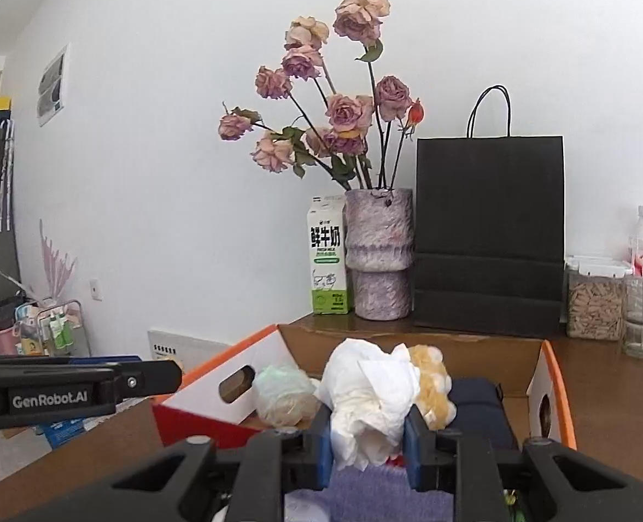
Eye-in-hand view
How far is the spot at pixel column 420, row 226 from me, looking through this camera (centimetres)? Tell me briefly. In camera coordinates, the spot at pixel column 420, row 226 has a depth of 67.8 centimetres.
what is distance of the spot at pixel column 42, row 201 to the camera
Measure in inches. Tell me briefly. The distance from the camera to the spot at pixel column 42, row 201 is 69.3 inches.
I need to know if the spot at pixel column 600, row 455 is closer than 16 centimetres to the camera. No
